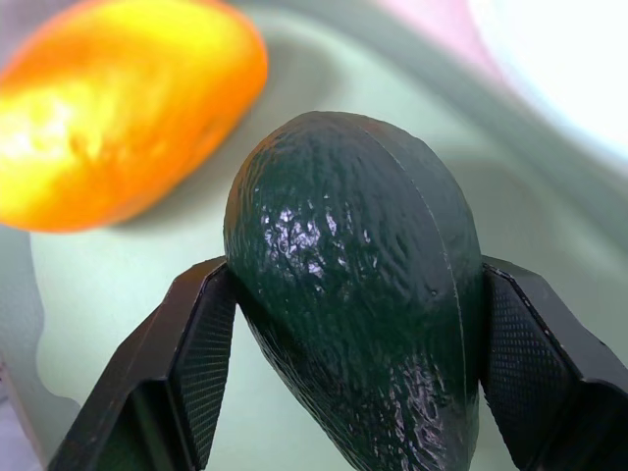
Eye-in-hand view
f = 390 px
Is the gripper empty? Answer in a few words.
No, it's holding something.
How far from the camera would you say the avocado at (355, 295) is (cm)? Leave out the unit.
6.8
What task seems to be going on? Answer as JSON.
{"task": "gripping a dark green avocado-like object over a pale green surface"}
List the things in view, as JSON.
["dark green avocado-like object", "orange-yellow mango-like fruit", "black gripper fingers", "pale green tray or board", "white object at the top right corner"]
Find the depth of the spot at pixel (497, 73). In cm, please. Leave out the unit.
12.4
